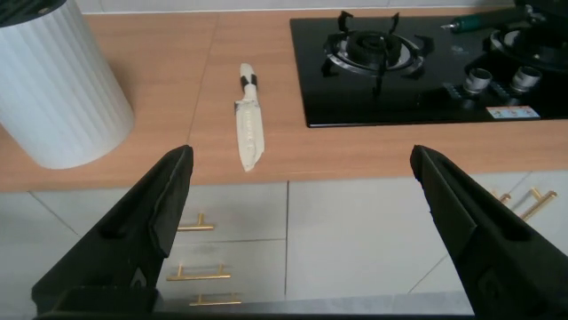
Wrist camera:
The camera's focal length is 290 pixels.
Prompt: Camera-to-point at (185, 44) range, in cm?
Response: Depth: 66.9 centimeters.

Prompt: Please tell me the depth of the point at (99, 179) as seen from the camera. Report lengths in cm.
Response: That's 41.6 centimeters.

Prompt: Is the camera closer to the point at (559, 76) than to the point at (436, 291)?
Response: yes

Prompt: From where the camera is, is the point at (305, 55) the more distant one compared to the point at (502, 173)?
Response: yes

Prompt: The point at (248, 97) — depth, in cm?
Response: 52.0 centimeters from the camera.

